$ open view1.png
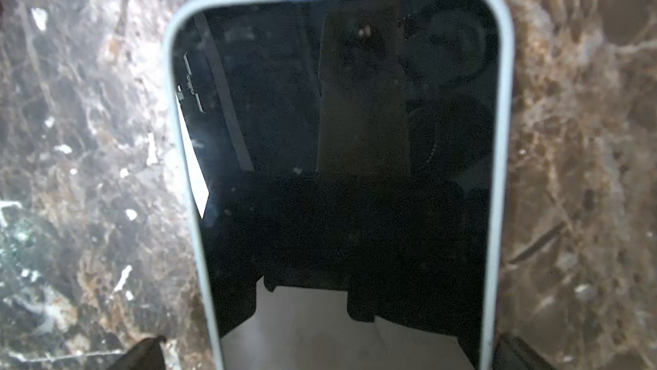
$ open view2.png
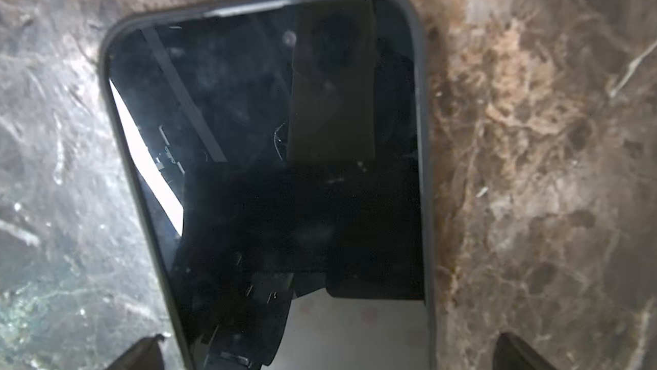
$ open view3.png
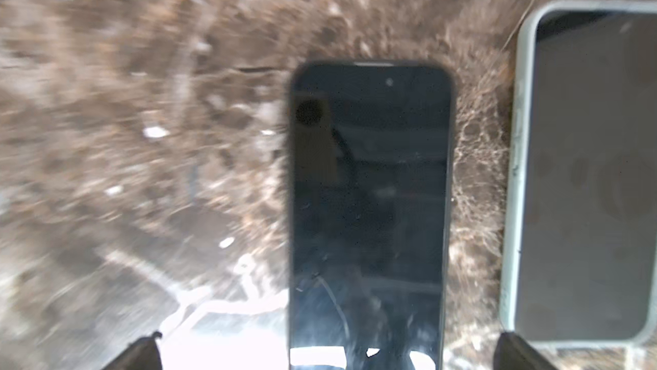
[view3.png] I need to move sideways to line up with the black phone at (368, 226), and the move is 0.8 in right.
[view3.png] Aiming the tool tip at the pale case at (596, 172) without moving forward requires 5.0 in right and 0.4 in up.
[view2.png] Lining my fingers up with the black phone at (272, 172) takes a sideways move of 0.6 in left.
